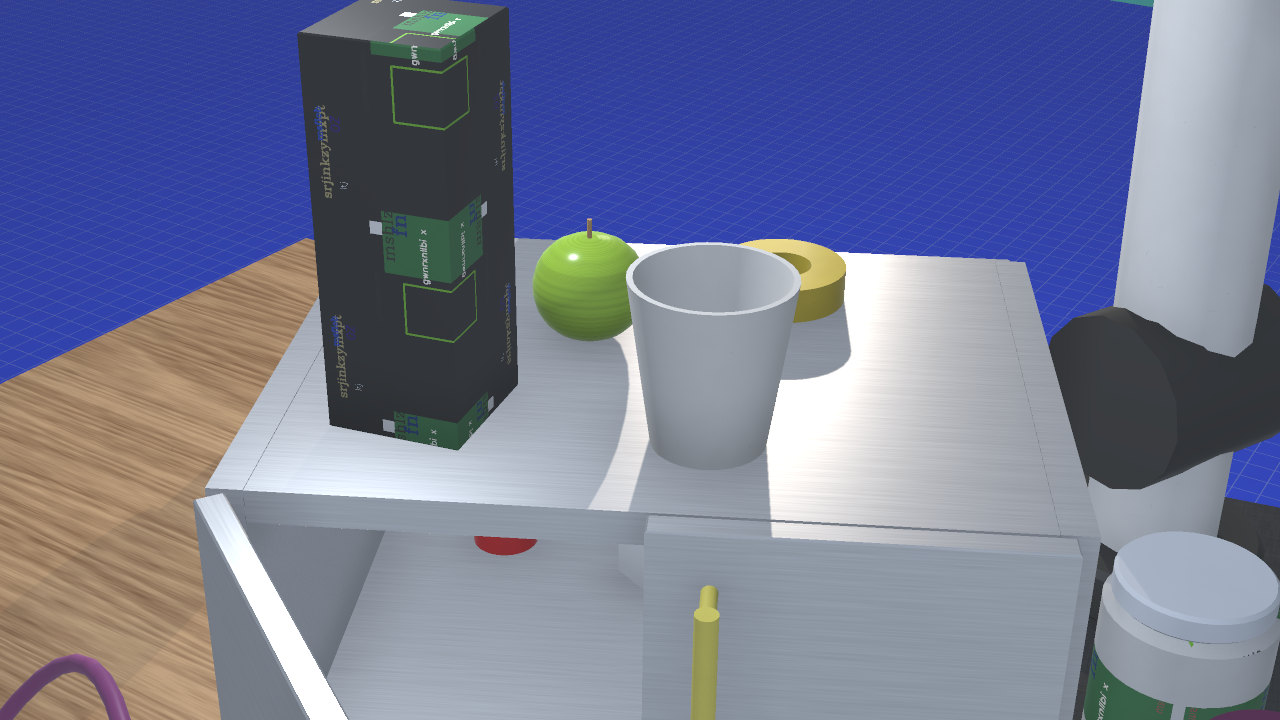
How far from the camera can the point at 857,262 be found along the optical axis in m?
0.99

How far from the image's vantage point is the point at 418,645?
96.0 centimetres

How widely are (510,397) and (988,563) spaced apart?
25.0 centimetres

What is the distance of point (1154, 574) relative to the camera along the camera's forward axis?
86.7 centimetres

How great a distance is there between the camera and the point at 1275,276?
11.697 ft

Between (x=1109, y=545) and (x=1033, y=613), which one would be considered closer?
(x=1033, y=613)

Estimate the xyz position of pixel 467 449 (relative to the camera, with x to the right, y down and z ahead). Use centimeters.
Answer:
(-8.0, 4.2, 79.9)

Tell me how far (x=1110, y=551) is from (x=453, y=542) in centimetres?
39.6

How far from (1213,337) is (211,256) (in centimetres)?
292.8

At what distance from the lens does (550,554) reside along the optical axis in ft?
3.42

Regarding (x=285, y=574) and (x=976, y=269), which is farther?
(x=976, y=269)

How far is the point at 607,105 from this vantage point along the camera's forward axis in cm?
448.4

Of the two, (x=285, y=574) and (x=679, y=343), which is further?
(x=285, y=574)

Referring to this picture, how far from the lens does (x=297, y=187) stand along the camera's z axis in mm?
3950

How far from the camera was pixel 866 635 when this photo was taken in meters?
0.75

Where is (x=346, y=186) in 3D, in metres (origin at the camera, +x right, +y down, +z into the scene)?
(-0.129, -0.076, 0.754)

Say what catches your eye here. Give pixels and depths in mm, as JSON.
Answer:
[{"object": "jar", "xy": [1183, 631], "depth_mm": 838}]

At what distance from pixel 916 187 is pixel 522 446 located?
3293 mm
